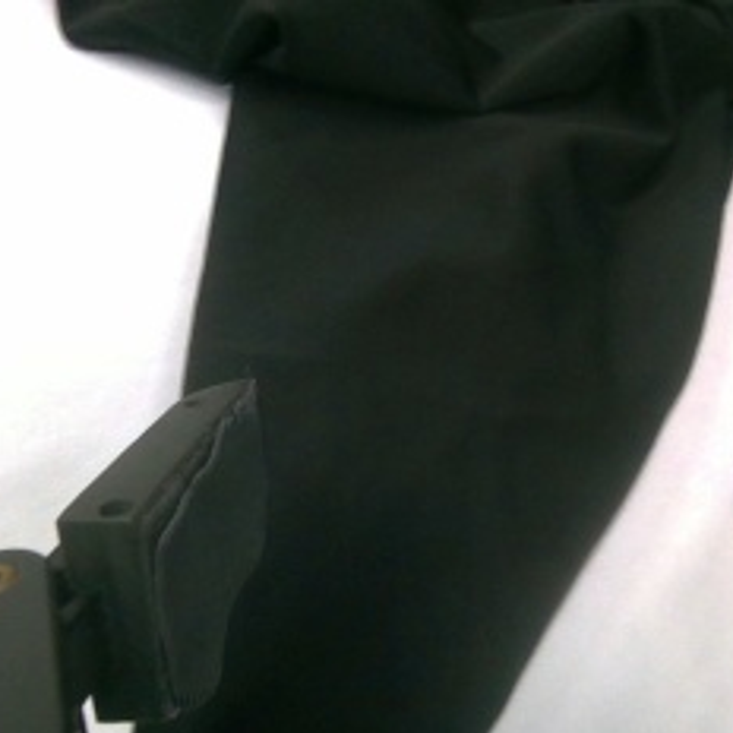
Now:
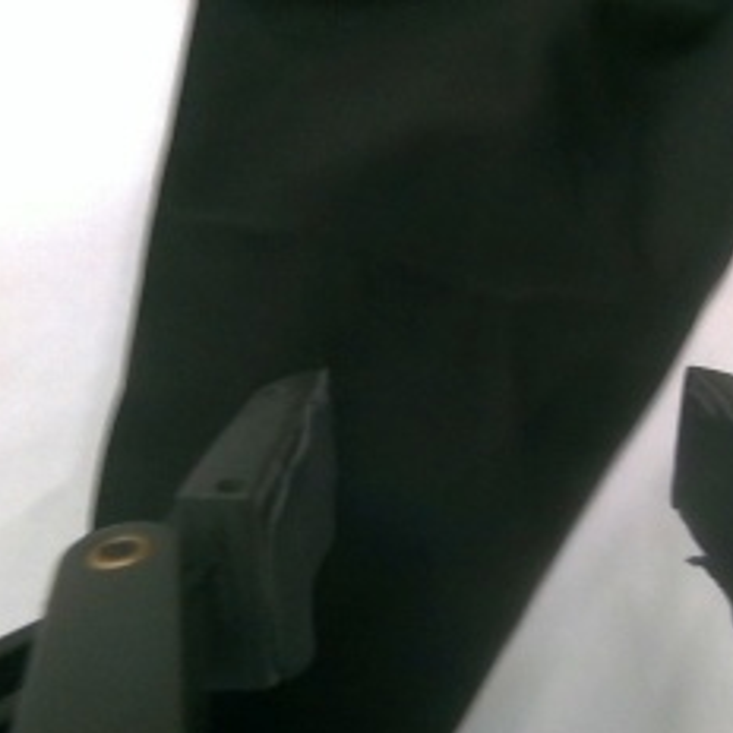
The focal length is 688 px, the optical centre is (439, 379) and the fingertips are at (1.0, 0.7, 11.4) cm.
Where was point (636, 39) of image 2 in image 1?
[606, 185]
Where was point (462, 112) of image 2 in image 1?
[460, 249]
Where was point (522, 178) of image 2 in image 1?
[510, 309]
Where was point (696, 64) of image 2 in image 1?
[654, 208]
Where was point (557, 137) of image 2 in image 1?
[540, 272]
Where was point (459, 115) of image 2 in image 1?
[458, 252]
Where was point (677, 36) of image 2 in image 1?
[639, 183]
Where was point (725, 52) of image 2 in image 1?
[677, 198]
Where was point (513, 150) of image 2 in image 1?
[502, 283]
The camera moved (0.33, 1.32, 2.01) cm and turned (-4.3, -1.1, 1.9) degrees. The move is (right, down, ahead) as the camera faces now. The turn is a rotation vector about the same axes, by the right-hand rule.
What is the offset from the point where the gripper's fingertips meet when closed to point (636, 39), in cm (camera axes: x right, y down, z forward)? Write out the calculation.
Match in image 1: (606, 185)
Lens distortion: small
Corrected for the turn = (606, 185) rotated by (4.3, 1.1, -1.9) degrees = (617, 121)
Parallax in y = 121 - 39 = 82 px
Pixels from centre = 121 - 379 = -258 px
Depth = (focal length · move down - pixels from centre · move ahead) / parallax = (688 · 1.32 - (-258) · 2.01) / 82 = (908.16 - (-518.58)) / 82 = 1426.74 / 82 = 17.4 cm
Right of the camera = (x - centre x) · depth / focal length = (636 - 439) · 17.4 / 688 = 5.0 cm
Down from the camera = (y - centre y) · depth / focal length = (39 - 379) · 17.4 / 688 = -8.6 cm
Offset = (right, down, depth) - fingertips = (5.0, -8.6, 17.4) - (1.0, 0.7, 11.4) = (4.0, -9.3, 6.0) cm
Would closing now pinch that exact spot? no
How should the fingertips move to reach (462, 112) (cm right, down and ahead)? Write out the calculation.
Match in image 1: (460, 249)
Lens distortion: small
Corrected for the turn = (460, 249) rotated by (4.3, 1.1, -1.9) degrees = (468, 194)
Parallax in y = 194 - 112 = 82 px
Pixels from centre = 194 - 379 = -185 px
Depth = (focal length · move down - pixels from centre · move ahead) / parallax = (688 · 1.32 - (-185) · 2.01) / 82 = (908.16 - (-371.85)) / 82 = 1280.01 / 82 = 15.6 cm
Right of the camera = (x - centre x) · depth / focal length = (462 - 439) · 15.6 / 688 = 0.5 cm
Down from the camera = (y - centre y) · depth / focal length = (112 - 379) · 15.6 / 688 = -6.1 cm
Offset = (right, down, depth) - fingertips = (0.5, -6.1, 15.6) - (1.0, 0.7, 11.4) = (-0.5, -6.8, 4.2) cm
Would closing now pinch that exact spot? no
